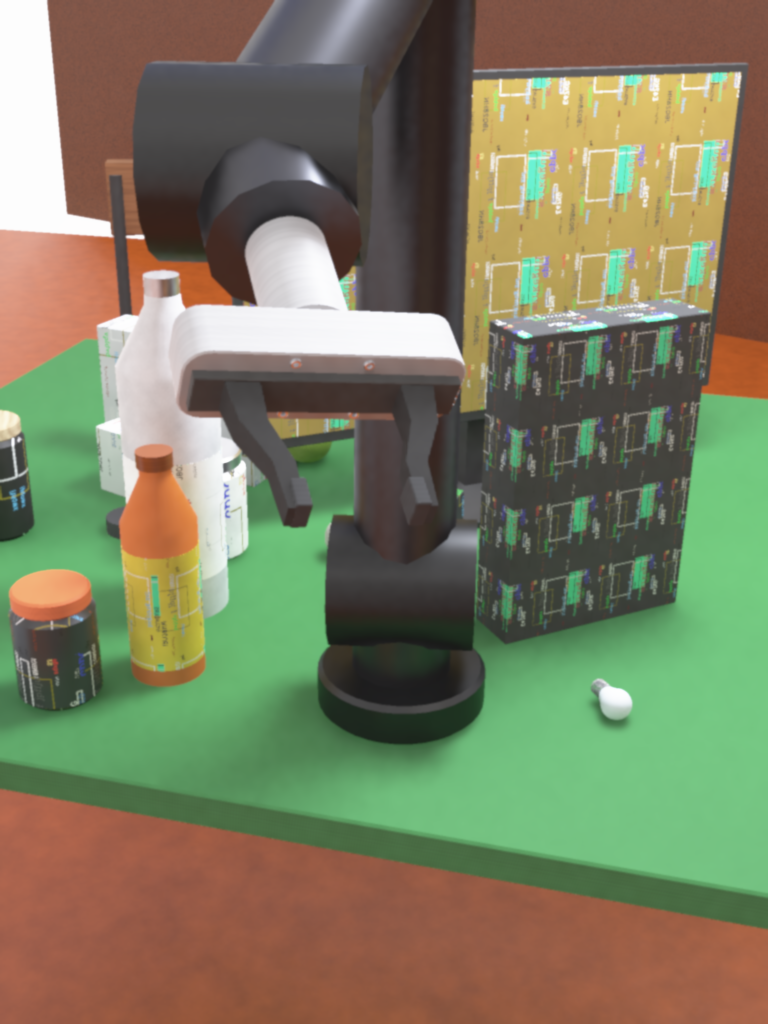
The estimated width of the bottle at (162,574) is 6 cm.
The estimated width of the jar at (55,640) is 7 cm.
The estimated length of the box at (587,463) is 29 cm.
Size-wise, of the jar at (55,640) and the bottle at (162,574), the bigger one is the bottle.
